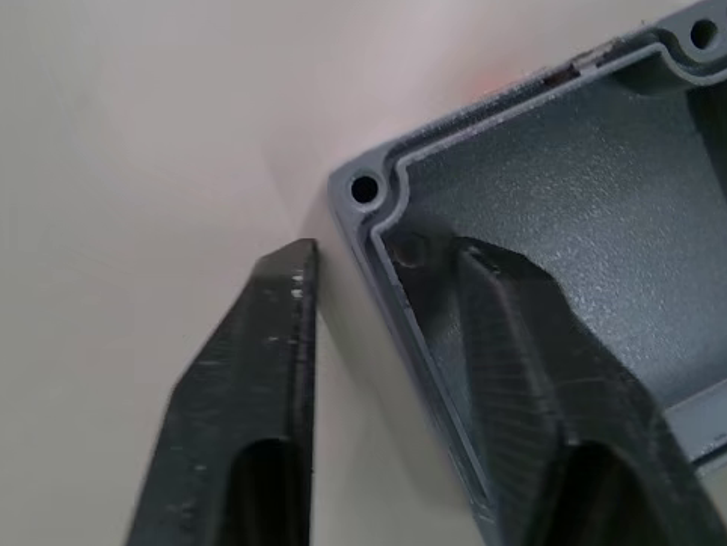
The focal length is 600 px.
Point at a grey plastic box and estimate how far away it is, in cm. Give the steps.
Position in the image: (640, 168)
Edge pixels: (537, 74), (712, 466)
Apparent size = √((712 − 537)² + (466 − 74)²) = 429 px
True size ≈ 6.6 cm
Distance = focal length × true size / apparent size = 600 × 6.6 / 429 = 9.2 cm
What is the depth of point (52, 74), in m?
0.098
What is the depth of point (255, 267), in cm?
8.0
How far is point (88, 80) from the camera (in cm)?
9.9
